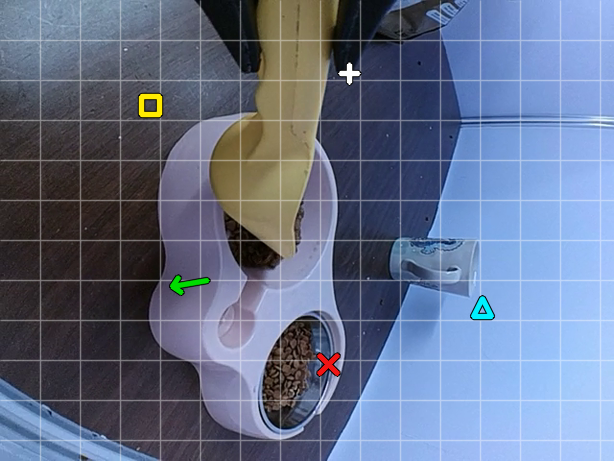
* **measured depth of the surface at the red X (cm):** 32
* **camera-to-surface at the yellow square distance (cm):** 20
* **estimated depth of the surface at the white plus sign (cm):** 40
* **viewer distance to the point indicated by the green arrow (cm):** 21
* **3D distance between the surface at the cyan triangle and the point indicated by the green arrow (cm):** 56
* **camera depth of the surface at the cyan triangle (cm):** 55
